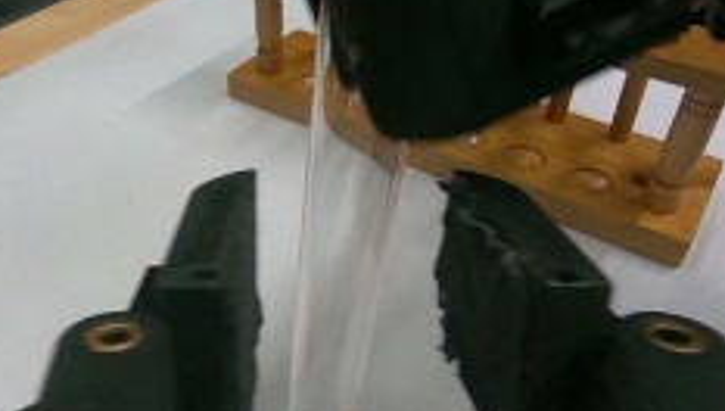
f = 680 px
Identify whichever of point (107, 35) and point (17, 406) lies farther from the camera.
point (107, 35)
How far does the camera sit from point (583, 353)? Measure in centimeters. Leave out the unit.
7.9
How far are point (42, 362) and point (592, 344) from each other? Measure in centimeters. Leave out the unit.
21.6
Depth of point (88, 406) from the viewer? Measure in centimeters. Leave out the unit.
6.0
What's the depth of point (592, 344) in this frame? Measure in centimeters. Leave out the unit.
7.9
